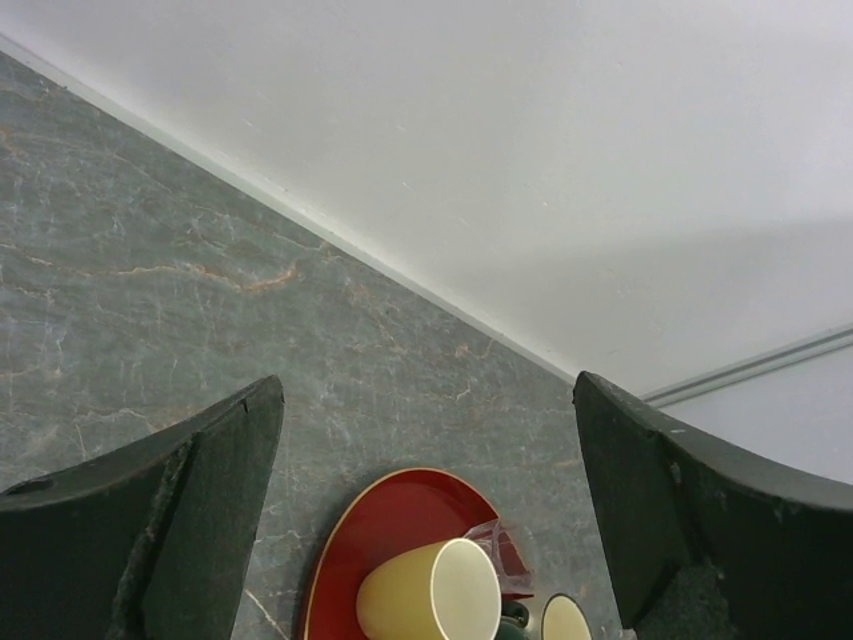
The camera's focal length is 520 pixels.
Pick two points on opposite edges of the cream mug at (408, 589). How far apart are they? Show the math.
Actual span: about 11.5 cm
Opposite edges: (360, 589), (499, 589)
Span in pixels = 499 - 360 = 139 px
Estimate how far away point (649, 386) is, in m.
1.022
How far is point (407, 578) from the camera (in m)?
0.400
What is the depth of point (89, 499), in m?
0.068
